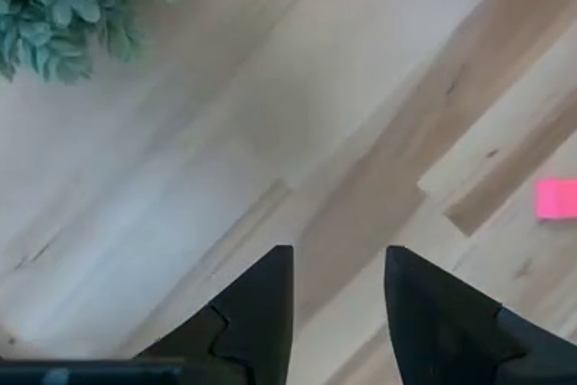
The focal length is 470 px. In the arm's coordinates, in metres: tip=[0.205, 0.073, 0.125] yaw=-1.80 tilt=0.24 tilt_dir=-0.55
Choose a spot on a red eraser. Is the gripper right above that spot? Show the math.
Red eraser: pixel (570, 197)
Spot straight below the gripper: (302, 190)
Gap right in the picture ≈ 0.150 m
Gap up in the picture ≈ -0.005 m
Picture right, in the arm's axes = (cos(yaw), sin(yaw)) = (cos(-1.80), sin(-1.80)) = (-0.227, -0.974)
Picture up, in the arm's axes = (-sin(yaw), cos(yaw)) = (0.974, -0.227)
Move = gap right × picture right + gap up × picture up = 0.150 × (-0.227, -0.974) + (-0.005) × (0.974, -0.227) = (-0.039, -0.145) m
New position = tip + move = (0.205, 0.073) + (-0.039, -0.145) = (0.166, -0.072) m
Distance to move = √((-0.039)² + (-0.145)²) = 0.150 m
Lined up (within 0.02 m)? 0.150 ≥ 0.02, so no
